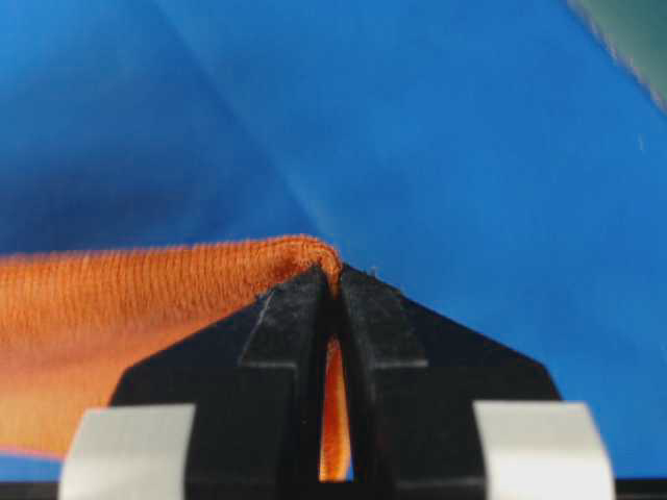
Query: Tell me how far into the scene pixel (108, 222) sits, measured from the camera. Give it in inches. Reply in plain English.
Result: From where the picture was taken, pixel (108, 222) is about 12.2 inches away.
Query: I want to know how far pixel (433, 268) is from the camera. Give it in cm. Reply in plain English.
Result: Measured from the camera, pixel (433, 268) is 29.8 centimetres away.
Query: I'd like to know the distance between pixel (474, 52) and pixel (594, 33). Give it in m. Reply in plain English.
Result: A string stretched from pixel (474, 52) to pixel (594, 33) would measure 0.058 metres.
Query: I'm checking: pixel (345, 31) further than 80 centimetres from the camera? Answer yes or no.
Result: no
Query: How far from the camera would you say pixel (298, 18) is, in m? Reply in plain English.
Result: Pixel (298, 18) is at a depth of 0.337 metres.
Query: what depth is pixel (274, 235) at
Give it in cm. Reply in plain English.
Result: The camera sees pixel (274, 235) at a depth of 30.5 centimetres.
